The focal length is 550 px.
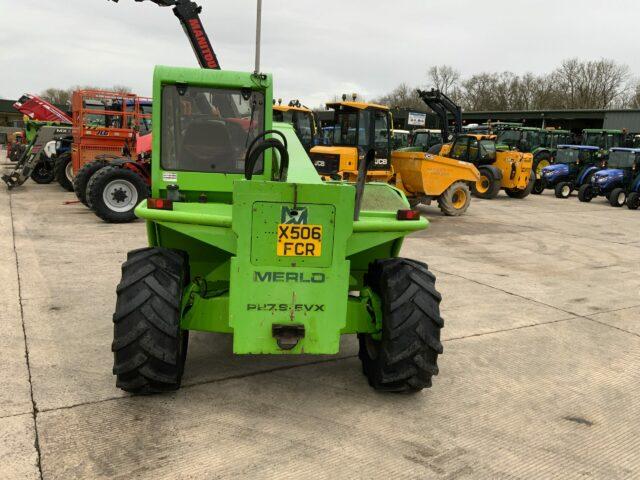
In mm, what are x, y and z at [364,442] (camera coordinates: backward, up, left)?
(-3189, -1184, -260)

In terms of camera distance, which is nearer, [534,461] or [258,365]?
[534,461]

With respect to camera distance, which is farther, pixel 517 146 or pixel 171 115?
pixel 517 146

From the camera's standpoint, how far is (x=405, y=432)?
3.33 metres

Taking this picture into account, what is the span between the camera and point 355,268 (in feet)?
14.7

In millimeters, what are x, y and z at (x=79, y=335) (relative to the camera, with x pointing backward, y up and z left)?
(-4629, -810, 2041)

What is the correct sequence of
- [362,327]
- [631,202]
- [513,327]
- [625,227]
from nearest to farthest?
1. [362,327]
2. [513,327]
3. [625,227]
4. [631,202]

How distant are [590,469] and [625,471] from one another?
20 centimetres

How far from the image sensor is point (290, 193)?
10.5ft

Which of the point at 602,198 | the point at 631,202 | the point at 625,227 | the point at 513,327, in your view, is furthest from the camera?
the point at 602,198

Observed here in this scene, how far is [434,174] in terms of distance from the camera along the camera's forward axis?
12578 mm

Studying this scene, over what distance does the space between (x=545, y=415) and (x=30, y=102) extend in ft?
57.6

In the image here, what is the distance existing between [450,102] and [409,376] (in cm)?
1466

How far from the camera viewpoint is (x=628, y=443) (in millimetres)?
3359

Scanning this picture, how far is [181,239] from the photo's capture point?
13.6 feet

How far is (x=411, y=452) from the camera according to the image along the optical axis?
3.12m

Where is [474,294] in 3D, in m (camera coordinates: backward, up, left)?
(-6.55, -0.65, -1.85)

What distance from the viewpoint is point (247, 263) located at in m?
3.25

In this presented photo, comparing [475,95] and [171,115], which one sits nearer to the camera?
[171,115]

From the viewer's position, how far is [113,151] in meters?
12.7

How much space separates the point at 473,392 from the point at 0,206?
1131 centimetres

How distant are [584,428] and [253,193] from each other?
2.60 metres

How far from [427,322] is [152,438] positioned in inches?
71.8
